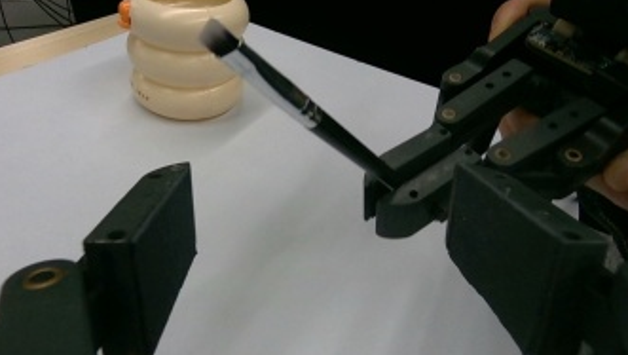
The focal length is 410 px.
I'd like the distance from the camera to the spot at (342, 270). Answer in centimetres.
Approx. 27.1 centimetres.
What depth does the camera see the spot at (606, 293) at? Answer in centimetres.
Approx. 6.8 centimetres.
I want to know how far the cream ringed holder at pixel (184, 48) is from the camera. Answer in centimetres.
Approx. 31.2 centimetres.
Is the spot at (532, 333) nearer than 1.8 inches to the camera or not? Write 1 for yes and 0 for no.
0
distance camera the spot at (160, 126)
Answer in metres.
Approx. 0.351 metres.
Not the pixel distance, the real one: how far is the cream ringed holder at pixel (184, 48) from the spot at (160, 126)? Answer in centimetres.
Approx. 7.6 centimetres.
